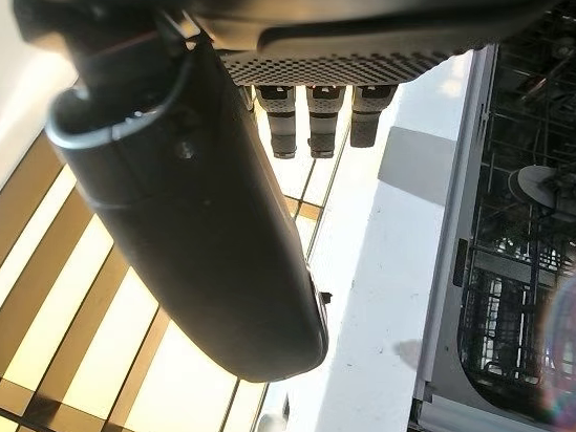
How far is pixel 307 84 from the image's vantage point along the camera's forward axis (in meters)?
0.088

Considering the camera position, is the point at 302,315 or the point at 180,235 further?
the point at 302,315

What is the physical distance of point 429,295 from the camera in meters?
0.171

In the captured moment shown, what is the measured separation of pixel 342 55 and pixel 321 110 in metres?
0.089

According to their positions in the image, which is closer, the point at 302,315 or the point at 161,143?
the point at 161,143

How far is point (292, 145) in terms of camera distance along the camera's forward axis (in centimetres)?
16.6

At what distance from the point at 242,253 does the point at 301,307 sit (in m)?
0.024

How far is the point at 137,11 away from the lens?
43 mm

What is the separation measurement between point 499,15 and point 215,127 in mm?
44

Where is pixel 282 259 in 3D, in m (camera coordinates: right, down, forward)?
(-0.001, 0.009, 0.064)

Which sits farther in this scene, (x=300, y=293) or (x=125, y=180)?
(x=300, y=293)

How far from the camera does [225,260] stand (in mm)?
59

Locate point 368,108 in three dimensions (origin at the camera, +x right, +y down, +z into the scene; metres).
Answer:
(0.035, -0.047, 0.137)

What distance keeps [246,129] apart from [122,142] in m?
0.018

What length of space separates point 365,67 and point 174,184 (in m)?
0.048

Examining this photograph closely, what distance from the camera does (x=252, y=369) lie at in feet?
0.274

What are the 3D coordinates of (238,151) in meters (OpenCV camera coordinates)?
(-0.008, -0.010, 0.051)

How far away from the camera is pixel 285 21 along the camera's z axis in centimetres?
4.8

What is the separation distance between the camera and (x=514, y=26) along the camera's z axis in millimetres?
47

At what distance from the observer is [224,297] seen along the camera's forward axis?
0.065m

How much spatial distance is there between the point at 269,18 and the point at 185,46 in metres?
0.013
